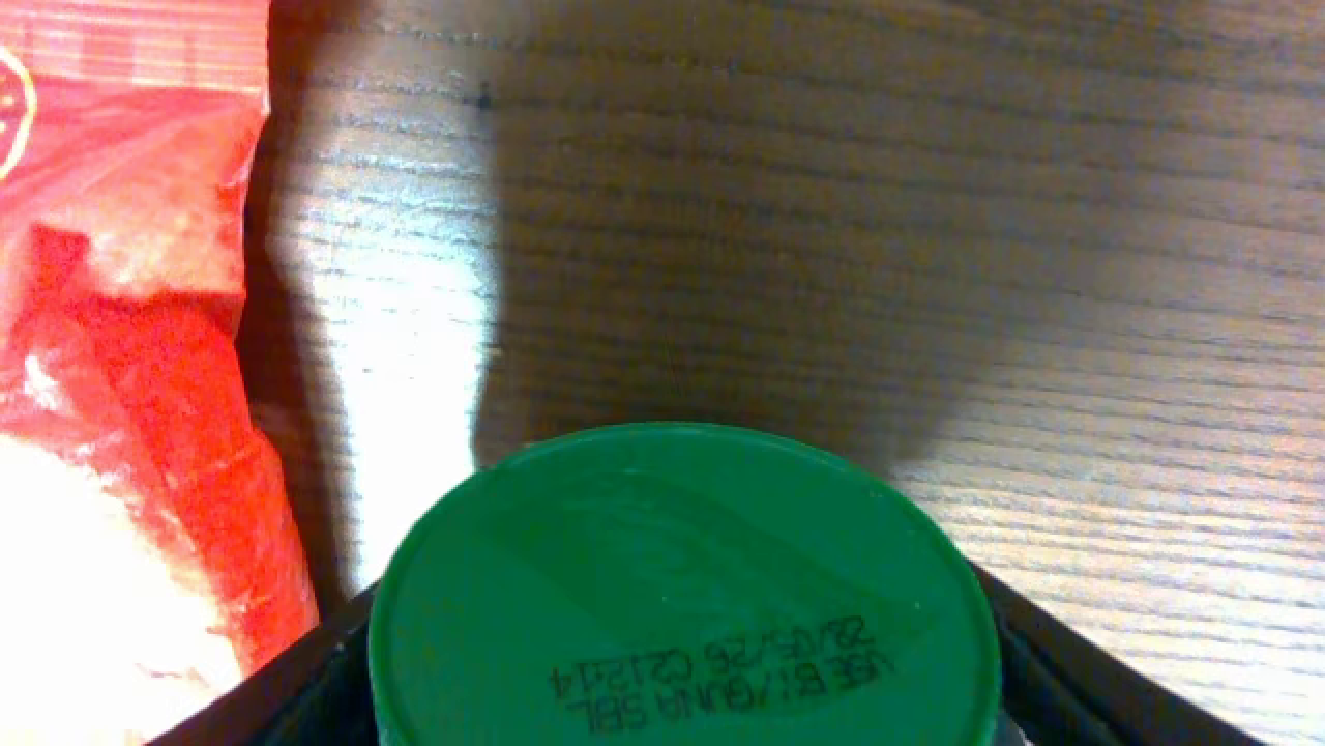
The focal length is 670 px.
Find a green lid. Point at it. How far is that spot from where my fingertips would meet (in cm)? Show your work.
Where the fingertips would meet: pixel (655, 617), depth ~ 9.5 cm
Green lid: pixel (669, 583), depth ~ 6.9 cm
Forward = object depth - fingertip depth = 6.9 - 9.5 = -2.6 cm
Right of the fingertips ~ 0.2 cm
Down from the fingertips ~ -1.3 cm
Straight-line distance = sqrt(forward**2 + right**2 + down**2) = sqrt((-2.6)**2 + 0.2**2 + (-1.3)**2) = 2.9 cm
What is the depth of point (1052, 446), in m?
0.107
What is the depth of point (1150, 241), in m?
0.093
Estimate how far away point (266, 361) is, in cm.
10.4
